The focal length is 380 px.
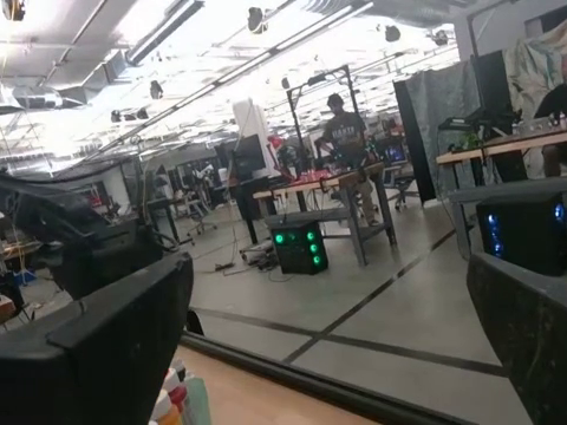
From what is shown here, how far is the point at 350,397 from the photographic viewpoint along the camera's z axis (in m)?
0.41

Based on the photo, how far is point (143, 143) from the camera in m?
5.03

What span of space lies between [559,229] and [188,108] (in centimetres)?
426.1

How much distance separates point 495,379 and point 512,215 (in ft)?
4.03

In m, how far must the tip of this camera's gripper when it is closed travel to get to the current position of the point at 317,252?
3.46

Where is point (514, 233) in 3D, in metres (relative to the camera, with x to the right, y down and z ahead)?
(1.507, 0.134, 2.428)

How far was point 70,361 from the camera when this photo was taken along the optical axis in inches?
2.26

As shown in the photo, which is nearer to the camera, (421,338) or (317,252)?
(421,338)

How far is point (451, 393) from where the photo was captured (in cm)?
156.4

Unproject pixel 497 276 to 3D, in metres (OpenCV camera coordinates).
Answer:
(0.053, 0.016, 0.093)

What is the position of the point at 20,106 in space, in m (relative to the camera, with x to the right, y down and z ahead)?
(-3.057, -1.233, 4.536)

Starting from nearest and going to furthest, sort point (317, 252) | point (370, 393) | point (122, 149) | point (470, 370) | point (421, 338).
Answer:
point (370, 393) → point (470, 370) → point (421, 338) → point (317, 252) → point (122, 149)

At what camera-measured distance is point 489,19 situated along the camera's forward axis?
12.821ft

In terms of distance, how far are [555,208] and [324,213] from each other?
1.86 meters

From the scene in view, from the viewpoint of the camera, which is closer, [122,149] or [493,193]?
[493,193]

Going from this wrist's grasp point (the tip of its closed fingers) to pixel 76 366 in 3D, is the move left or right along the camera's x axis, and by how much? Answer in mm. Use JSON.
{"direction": "left", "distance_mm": 46}

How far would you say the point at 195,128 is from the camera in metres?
5.08

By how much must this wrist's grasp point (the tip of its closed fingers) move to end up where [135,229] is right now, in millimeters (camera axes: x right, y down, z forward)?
(-213, 4, 413)

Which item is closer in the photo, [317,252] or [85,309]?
[85,309]

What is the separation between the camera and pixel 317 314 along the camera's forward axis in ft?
8.81

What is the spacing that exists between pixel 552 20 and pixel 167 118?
4.34 meters

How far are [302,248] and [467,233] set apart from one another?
1.40 metres

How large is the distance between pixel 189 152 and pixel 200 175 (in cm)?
32.4

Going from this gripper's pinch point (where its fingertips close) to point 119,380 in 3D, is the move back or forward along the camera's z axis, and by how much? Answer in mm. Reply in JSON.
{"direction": "back", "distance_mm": 38}

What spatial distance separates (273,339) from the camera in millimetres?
2505

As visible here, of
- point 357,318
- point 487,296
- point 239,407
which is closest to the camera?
point 487,296

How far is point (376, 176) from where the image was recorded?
12.230ft
